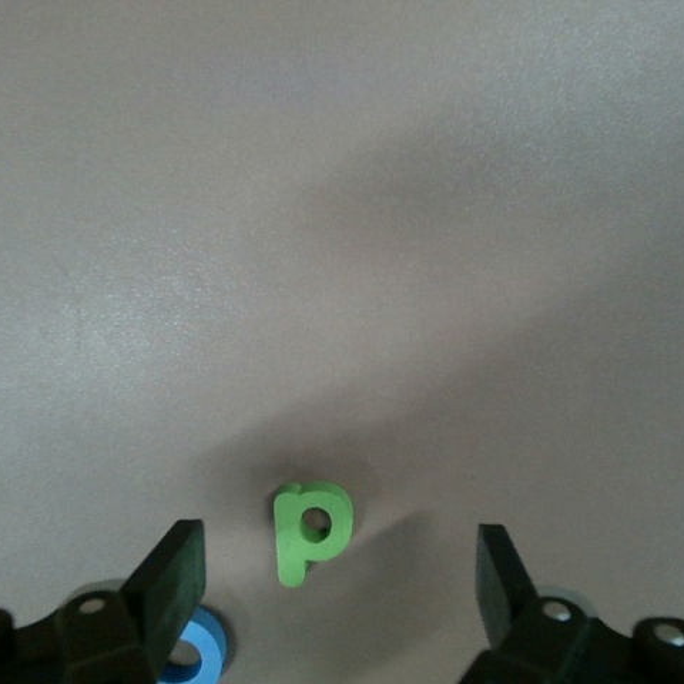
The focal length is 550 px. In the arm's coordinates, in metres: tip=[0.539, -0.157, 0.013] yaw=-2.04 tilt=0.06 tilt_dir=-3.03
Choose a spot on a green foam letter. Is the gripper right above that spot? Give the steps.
Green foam letter: pixel (302, 545)
Going straight down, the gripper lands at: (341, 538)
Offset right in the image ≈ -0.013 m
Offset up in the image ≈ -0.002 m
Image right, in the arm's axes = (cos(yaw), sin(yaw)) = (cos(-2.04), sin(-2.04)) = (-0.452, -0.892)
Image up, in the arm's axes = (-sin(yaw), cos(yaw)) = (0.892, -0.452)
Move = offset right * image right + offset up * image up = -0.013 * (-0.452, -0.892) + (-0.002) * (0.892, -0.452) = (0.004, 0.013) m
New position = tip + move = (0.539, -0.157) + (0.004, 0.013) = (0.543, -0.144) m
Length of the move = sqrt(0.004^2 + 0.013^2) = 0.014 m
Lined up (within 0.02 m)? 0.014 < 0.02, so yes
